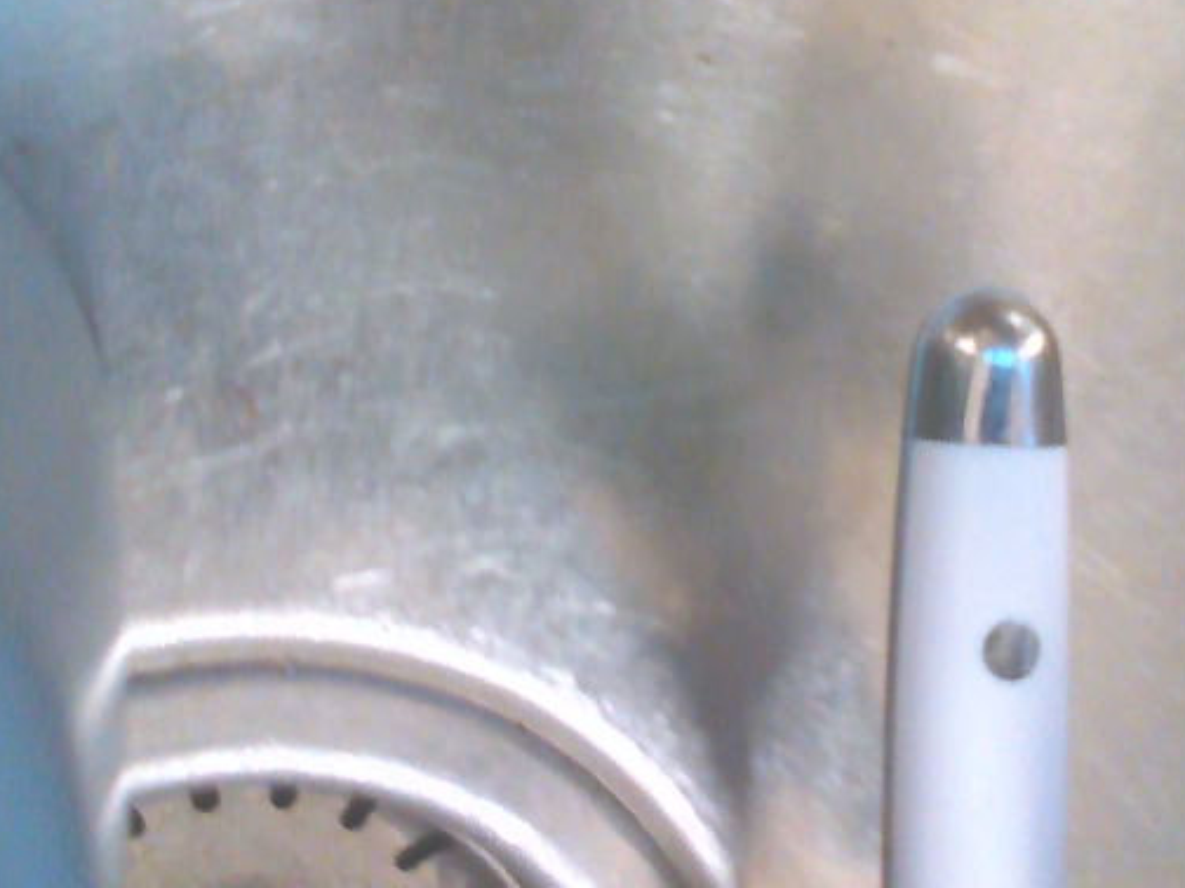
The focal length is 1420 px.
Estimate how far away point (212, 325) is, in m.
0.135
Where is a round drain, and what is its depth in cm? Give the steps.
Location: (217, 835)
Edge pixels: (130, 835), (454, 835)
Size in pixels = 454 - 130 = 324 px
Real size: about 3.3 cm
Distance = focal length * real size / size in pixels = 1420 * 3.3 / 324 = 14.5 cm
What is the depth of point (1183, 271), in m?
0.154
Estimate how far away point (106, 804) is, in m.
0.142
